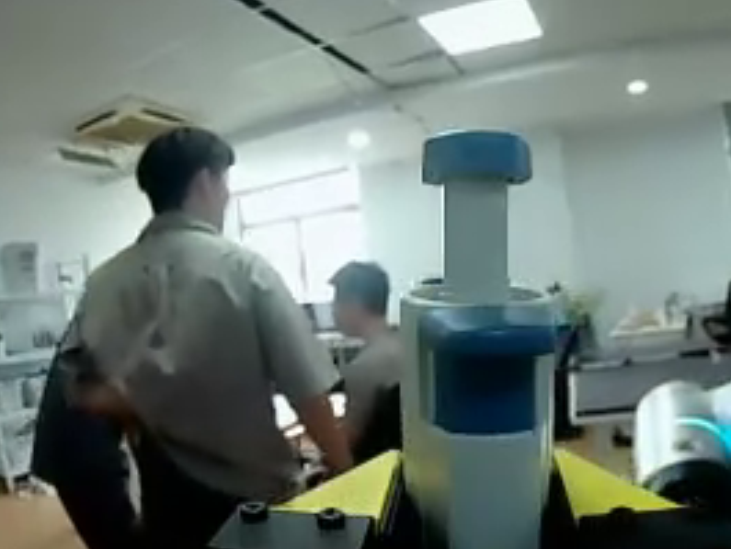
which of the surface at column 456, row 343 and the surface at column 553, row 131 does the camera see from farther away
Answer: surface at column 553, row 131
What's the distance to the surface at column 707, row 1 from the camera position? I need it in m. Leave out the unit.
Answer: 2.70
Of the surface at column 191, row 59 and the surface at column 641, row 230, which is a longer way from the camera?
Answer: surface at column 641, row 230
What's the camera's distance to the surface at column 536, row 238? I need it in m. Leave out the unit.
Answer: 5.12
